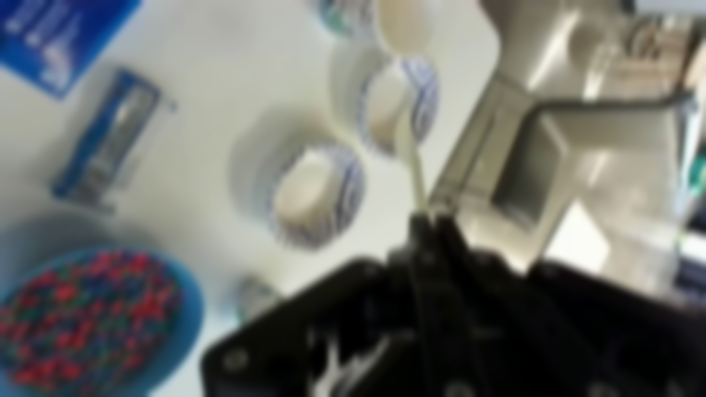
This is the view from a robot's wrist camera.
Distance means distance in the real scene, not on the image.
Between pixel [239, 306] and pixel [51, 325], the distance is 0.194 m.
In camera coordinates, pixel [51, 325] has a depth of 0.347 m.
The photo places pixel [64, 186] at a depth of 0.334 m.
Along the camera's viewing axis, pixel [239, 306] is 0.499 m out.
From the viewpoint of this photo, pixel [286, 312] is 0.100 m away.
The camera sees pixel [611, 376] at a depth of 0.072 m.
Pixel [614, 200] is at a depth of 3.404 m.
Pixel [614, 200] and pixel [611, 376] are 3.954 m apart.
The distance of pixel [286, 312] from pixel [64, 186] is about 0.326 m.
